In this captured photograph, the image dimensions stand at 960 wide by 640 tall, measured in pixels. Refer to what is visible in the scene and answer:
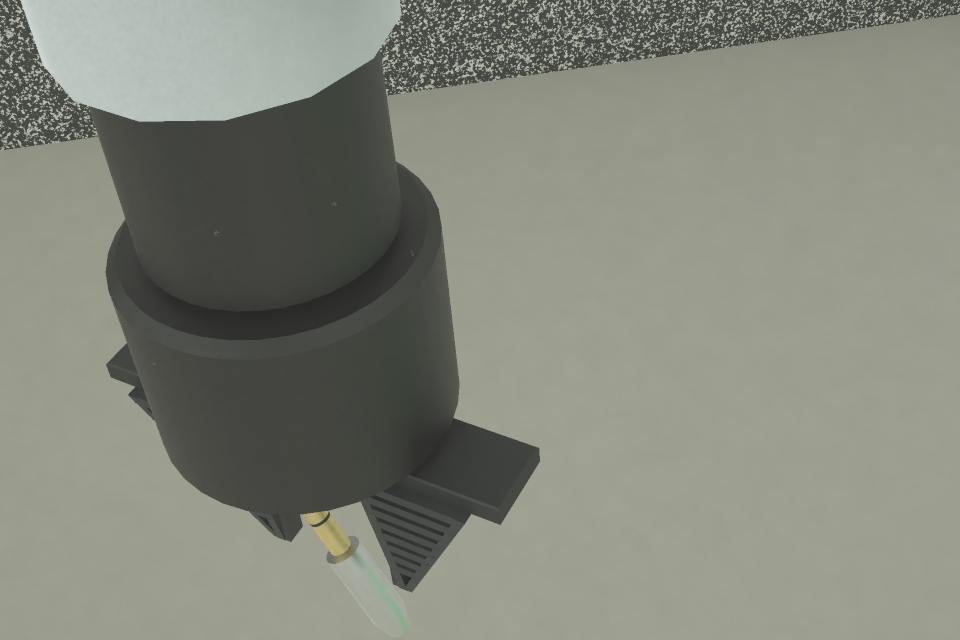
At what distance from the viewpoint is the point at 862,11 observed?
2.66m

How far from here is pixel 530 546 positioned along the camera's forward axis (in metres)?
1.67

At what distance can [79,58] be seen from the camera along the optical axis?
22.4cm

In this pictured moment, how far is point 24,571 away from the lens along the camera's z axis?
1.65 meters

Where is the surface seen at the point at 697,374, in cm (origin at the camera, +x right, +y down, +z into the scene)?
(31.9, 8.0, 190.8)

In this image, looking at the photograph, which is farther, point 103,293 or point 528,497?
point 103,293

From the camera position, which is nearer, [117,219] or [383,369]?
[383,369]

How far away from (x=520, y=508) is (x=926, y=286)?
792 millimetres

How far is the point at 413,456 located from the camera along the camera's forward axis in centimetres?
30.2

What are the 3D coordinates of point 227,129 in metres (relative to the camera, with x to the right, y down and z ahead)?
(-0.045, -0.034, 0.234)

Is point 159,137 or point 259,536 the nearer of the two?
point 159,137

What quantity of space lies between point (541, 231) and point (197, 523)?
0.79 meters

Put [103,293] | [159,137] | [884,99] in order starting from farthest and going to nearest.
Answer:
[884,99] > [103,293] > [159,137]

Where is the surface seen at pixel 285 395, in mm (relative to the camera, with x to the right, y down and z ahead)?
(-40, 16, 270)

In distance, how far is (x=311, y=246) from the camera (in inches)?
10.12

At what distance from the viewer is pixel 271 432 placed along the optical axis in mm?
278

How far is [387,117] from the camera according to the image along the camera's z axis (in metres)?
0.27

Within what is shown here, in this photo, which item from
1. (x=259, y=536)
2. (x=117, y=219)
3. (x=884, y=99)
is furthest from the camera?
(x=884, y=99)

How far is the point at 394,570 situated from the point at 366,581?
21mm

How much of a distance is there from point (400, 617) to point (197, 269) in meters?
0.16

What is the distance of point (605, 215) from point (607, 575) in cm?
76.5

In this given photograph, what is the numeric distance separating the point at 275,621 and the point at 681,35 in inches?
59.92

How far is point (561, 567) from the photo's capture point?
1643 millimetres
